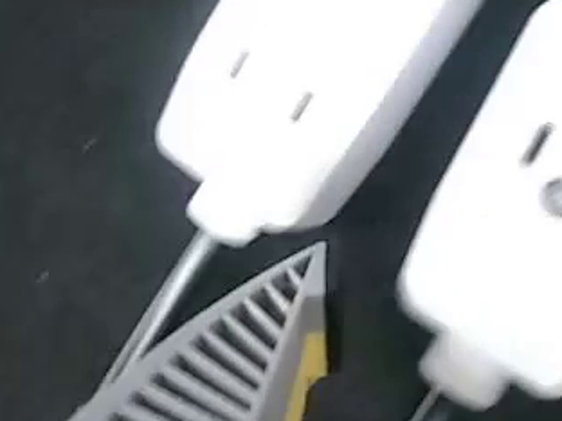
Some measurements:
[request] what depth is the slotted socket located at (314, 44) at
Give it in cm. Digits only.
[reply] 11.6
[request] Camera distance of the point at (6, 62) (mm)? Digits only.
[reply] 158
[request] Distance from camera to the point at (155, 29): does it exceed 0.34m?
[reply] no
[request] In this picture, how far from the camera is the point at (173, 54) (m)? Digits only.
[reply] 0.146
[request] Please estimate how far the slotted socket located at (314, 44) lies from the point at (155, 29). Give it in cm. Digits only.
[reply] 4.2
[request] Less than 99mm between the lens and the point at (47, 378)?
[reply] no
